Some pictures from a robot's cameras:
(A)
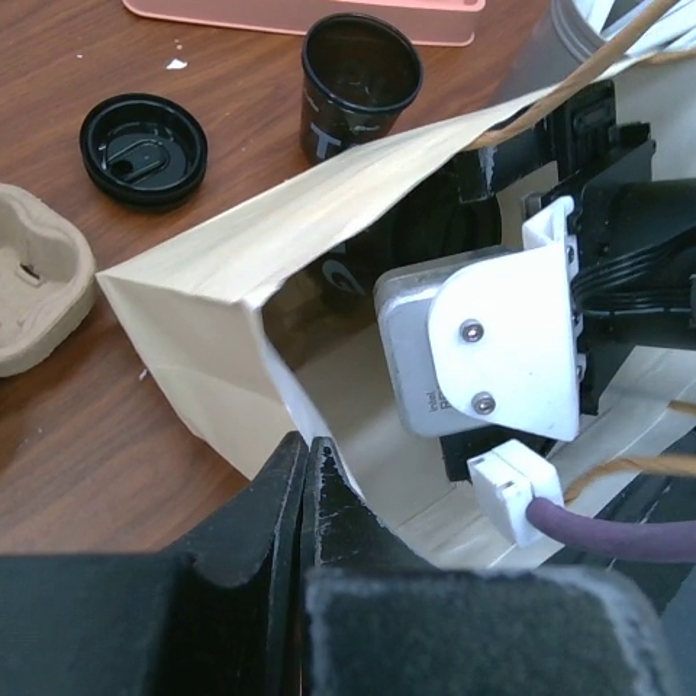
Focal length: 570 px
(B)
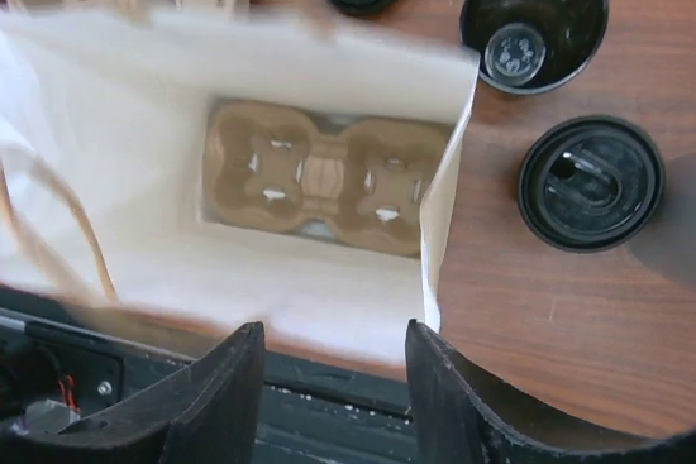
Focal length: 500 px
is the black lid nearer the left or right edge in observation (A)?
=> left
